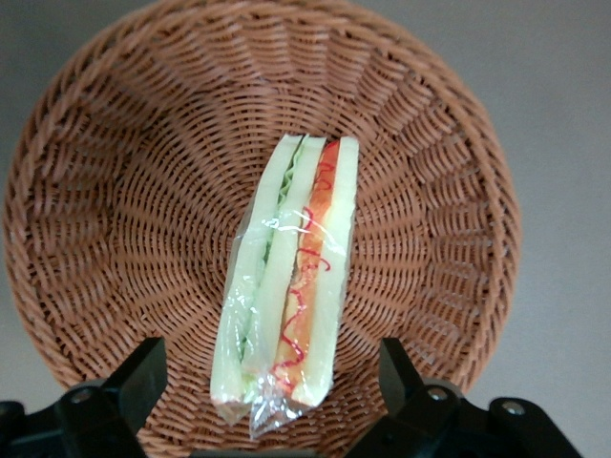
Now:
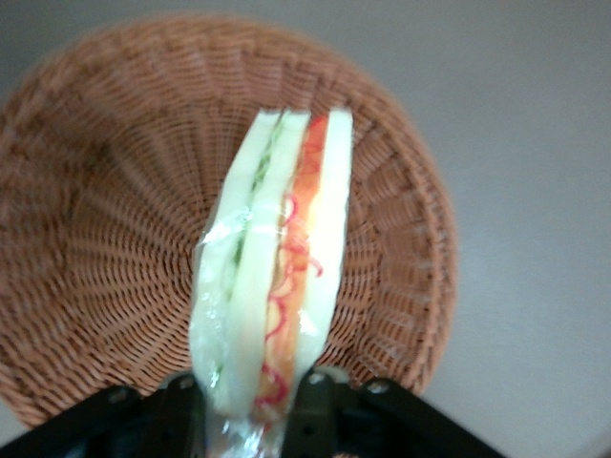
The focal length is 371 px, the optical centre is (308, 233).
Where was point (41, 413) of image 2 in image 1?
[77, 375]
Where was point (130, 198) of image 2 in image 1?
[184, 170]
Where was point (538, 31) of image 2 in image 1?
out of view
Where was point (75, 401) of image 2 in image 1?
[108, 367]
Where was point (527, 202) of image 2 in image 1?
[584, 225]
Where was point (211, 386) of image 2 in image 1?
moved
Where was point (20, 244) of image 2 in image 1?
[70, 204]
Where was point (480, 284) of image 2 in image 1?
[521, 300]
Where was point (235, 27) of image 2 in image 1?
[329, 5]
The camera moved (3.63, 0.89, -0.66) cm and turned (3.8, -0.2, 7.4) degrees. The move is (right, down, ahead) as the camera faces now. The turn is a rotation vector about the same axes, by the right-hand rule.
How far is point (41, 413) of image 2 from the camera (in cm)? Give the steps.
Same point in image 1: (77, 375)
Lens distortion: small
Corrected for the turn = (77, 375) rotated by (-3.8, 0.2, -7.4) degrees = (94, 433)
Parallax in x = 94 − 41 = 53 px
Pixels from centre = 94 − 308 = -214 px
Depth = (focal length × move right − pixels from centre × move ahead) ÷ parallax = (371 × 3.63 − (-214) × (-0.66)) ÷ 53 = (1346.73 − 141.24) ÷ 53 = 1205.49 ÷ 53 = 22.7 cm
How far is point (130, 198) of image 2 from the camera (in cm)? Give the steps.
Same point in image 1: (184, 170)
Lens distortion: small
Corrected for the turn = (184, 170) rotated by (-3.8, 0.2, -7.4) degrees = (181, 211)
Parallax in x = 181 − 130 = 51 px
Pixels from centre = 181 − 308 = -127 px
Depth = (focal length × move right − pixels from centre × move ahead) ÷ parallax = (371 × 3.63 − (-127) × (-0.66)) ÷ 51 = (1346.73 − 83.82) ÷ 51 = 1262.91 ÷ 51 = 24.8 cm
